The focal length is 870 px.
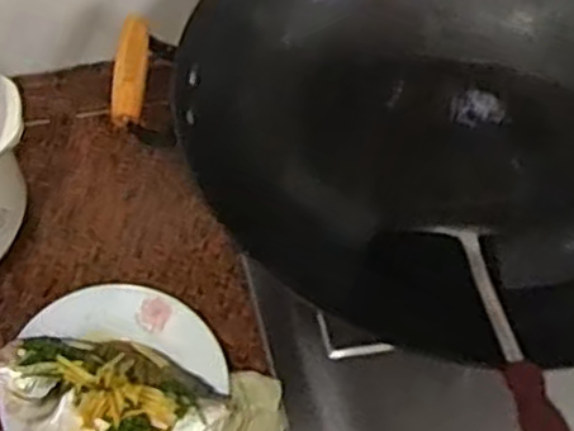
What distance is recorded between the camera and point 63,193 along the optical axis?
919 millimetres

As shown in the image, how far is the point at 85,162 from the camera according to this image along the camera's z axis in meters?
0.94

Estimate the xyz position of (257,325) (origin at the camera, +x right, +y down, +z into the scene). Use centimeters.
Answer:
(-2.9, 10.3, 83.3)

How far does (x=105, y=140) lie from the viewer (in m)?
0.95

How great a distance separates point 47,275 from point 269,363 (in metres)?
0.24

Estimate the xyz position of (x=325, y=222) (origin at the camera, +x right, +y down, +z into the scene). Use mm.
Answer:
(32, 6, 833)

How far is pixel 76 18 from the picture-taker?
2.858ft

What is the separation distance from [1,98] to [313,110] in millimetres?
280

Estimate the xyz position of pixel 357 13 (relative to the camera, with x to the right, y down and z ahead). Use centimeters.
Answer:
(5.8, -17.4, 76.9)

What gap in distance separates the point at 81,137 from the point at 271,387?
36.2 centimetres

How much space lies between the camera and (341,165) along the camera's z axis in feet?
2.69

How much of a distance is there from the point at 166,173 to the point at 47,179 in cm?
13.4

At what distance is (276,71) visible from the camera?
0.77m

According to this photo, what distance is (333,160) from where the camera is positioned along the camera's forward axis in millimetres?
817

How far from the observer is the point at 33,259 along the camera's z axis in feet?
2.86

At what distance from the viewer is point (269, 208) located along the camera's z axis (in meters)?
0.82
